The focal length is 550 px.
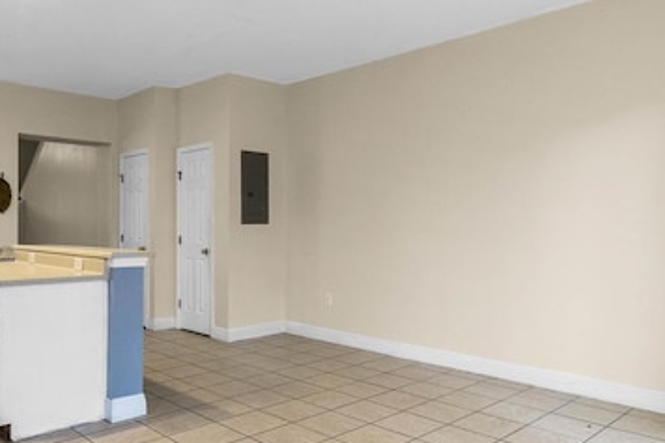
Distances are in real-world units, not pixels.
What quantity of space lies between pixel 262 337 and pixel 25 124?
11.7 ft

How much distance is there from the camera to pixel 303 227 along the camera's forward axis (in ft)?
19.6

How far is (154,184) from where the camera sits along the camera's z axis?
6.15m

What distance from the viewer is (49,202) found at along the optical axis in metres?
7.91

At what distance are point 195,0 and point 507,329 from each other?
3.39 metres

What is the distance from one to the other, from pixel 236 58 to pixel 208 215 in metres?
1.71

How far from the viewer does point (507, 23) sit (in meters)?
4.33

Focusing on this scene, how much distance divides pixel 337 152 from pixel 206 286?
2036 mm

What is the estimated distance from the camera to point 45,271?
3.43 m

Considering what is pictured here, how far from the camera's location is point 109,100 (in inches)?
265

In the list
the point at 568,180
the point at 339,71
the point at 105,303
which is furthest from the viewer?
the point at 339,71

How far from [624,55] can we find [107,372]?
3.96 meters

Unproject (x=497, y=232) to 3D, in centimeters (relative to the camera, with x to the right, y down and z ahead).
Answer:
(130, 9, 441)

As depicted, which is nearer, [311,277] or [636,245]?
[636,245]

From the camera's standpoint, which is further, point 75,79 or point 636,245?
point 75,79

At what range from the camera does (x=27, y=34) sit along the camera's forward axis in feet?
14.5

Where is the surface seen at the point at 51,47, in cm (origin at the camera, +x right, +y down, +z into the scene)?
(-251, -155, 475)

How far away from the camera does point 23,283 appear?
9.82 ft

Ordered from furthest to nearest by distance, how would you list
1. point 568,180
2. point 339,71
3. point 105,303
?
point 339,71 → point 568,180 → point 105,303

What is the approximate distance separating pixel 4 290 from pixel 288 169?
11.8ft

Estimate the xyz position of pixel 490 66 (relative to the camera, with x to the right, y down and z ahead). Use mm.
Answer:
(1254, -1245, 4452)

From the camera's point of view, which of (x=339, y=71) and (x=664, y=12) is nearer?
(x=664, y=12)

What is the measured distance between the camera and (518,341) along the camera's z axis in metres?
4.30
